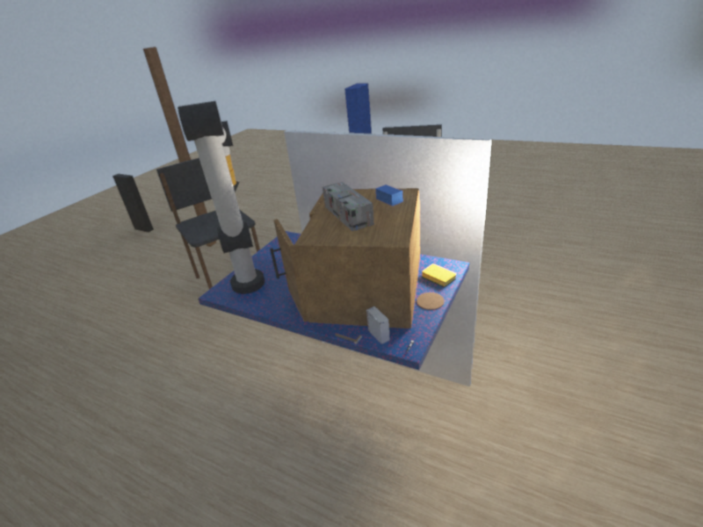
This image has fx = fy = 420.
(1) What's the distance from my viewpoint to the sponge at (x=438, y=276) in m? A rough figure will do. Leave out the unit.
Solution: 1.4
(2) I'm trying to tell which is farther from the camera, the surface at (x=72, y=407) or the box at (x=348, y=205).
Solution: surface at (x=72, y=407)
(3) What's the z-distance of the block at (x=388, y=195) from the camera in m? A rough figure will do. Leave out the unit.
Solution: 1.3
(4) Camera distance of the coaster at (x=430, y=300) in m? A rough figure will do. Leave out the unit.
Solution: 1.3
